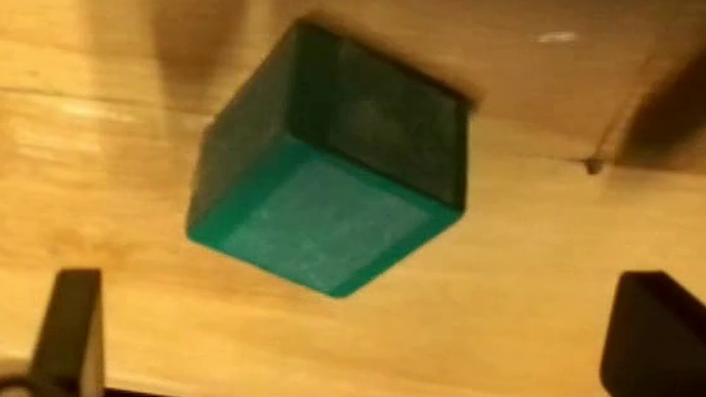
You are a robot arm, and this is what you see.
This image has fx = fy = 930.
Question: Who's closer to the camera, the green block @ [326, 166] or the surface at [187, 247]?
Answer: green block @ [326, 166]

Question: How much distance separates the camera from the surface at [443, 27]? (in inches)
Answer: 6.8

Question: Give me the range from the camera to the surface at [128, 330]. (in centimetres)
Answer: 26.9

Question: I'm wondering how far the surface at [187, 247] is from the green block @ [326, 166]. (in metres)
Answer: 0.085

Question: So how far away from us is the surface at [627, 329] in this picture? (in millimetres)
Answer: 164

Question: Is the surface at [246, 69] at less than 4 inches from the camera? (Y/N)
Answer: N

